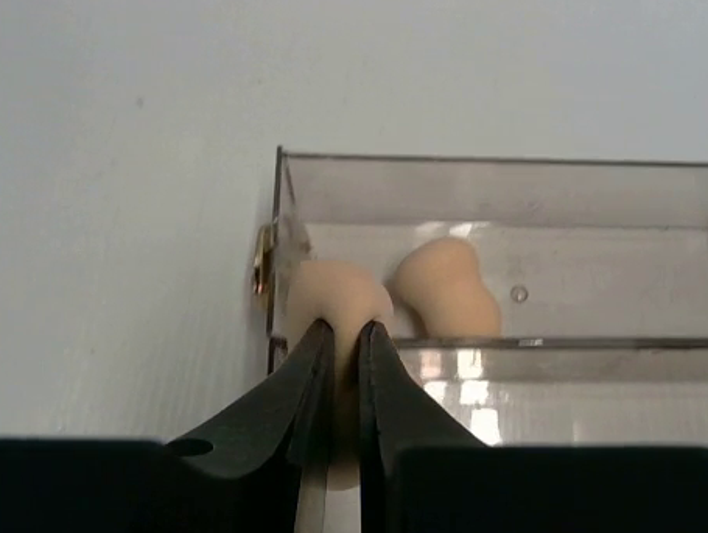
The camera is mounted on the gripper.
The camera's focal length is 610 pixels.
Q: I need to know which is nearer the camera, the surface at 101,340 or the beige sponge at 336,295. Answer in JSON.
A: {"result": "beige sponge at 336,295"}
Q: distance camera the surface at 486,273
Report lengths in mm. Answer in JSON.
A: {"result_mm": 296}
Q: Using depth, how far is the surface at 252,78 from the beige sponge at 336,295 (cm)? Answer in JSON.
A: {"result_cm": 23.0}
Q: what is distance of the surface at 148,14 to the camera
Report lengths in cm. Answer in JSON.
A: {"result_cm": 35.3}
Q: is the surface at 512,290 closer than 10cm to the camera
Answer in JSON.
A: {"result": false}
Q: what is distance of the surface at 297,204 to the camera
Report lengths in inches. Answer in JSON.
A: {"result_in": 11.4}
